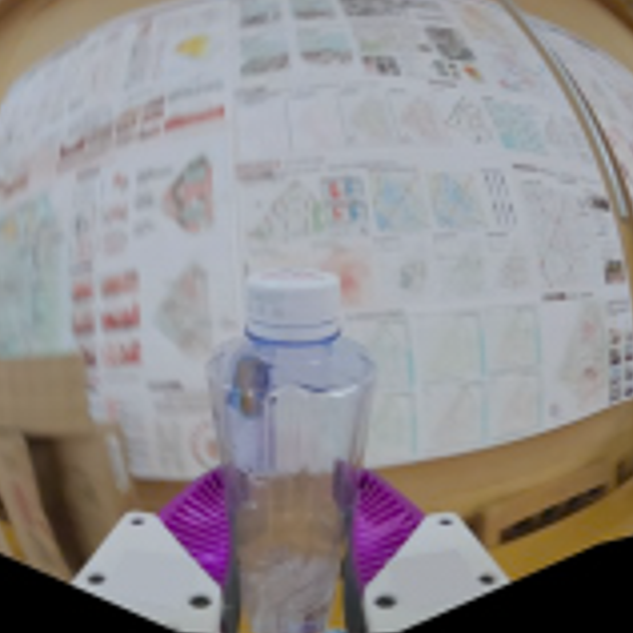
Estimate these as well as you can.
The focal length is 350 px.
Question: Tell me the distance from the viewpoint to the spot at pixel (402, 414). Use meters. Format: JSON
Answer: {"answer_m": 0.515}

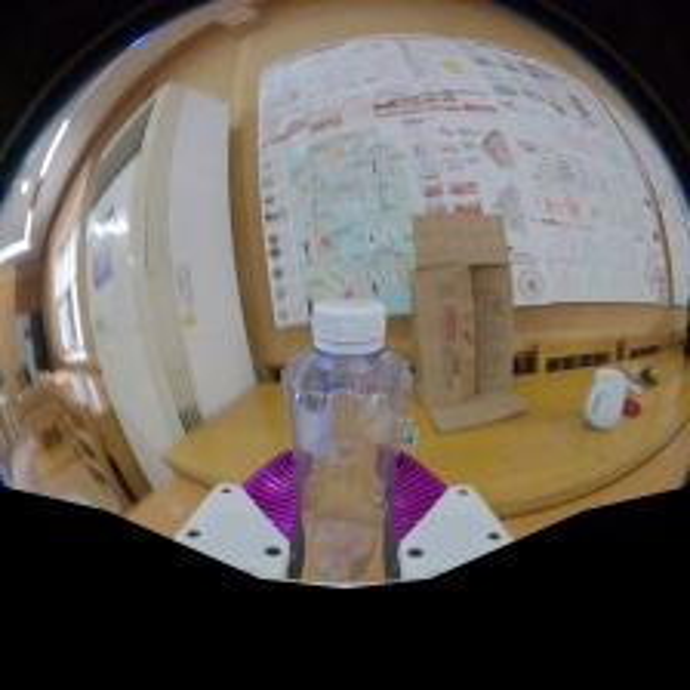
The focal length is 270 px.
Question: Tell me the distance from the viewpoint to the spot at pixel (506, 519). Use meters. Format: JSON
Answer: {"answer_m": 0.269}

